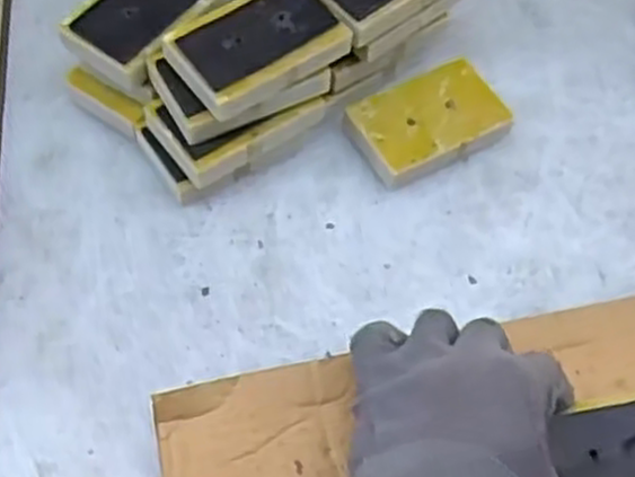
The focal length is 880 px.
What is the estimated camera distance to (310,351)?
42.3 centimetres

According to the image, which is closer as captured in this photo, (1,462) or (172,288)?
(1,462)

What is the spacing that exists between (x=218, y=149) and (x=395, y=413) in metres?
0.169

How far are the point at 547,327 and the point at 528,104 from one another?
0.150 m

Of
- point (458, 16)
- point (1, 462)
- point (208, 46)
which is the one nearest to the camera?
point (1, 462)

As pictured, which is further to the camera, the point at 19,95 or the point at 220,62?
the point at 19,95

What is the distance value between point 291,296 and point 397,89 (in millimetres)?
136

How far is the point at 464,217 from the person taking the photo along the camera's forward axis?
0.475 metres

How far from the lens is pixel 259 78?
1.392 feet

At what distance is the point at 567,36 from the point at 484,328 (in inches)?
9.61

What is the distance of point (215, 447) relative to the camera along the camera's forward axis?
39.0 cm

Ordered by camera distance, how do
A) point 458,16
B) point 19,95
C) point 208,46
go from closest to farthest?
point 208,46 → point 19,95 → point 458,16

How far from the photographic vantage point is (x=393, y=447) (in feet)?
1.092

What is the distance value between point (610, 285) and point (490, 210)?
73 millimetres

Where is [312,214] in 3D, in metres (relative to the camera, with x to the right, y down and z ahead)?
(-0.002, -0.012, 0.467)

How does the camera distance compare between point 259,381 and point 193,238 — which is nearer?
point 259,381

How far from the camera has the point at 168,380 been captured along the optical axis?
0.413 metres

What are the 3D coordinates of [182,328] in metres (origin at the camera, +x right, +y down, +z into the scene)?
(-0.066, 0.044, 0.427)

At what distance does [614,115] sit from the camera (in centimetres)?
51.4

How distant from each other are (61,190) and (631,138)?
0.317 meters

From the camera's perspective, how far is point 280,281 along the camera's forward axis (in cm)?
44.4

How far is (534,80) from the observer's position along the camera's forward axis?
527mm

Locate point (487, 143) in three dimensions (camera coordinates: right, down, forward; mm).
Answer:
(95, -53, 495)
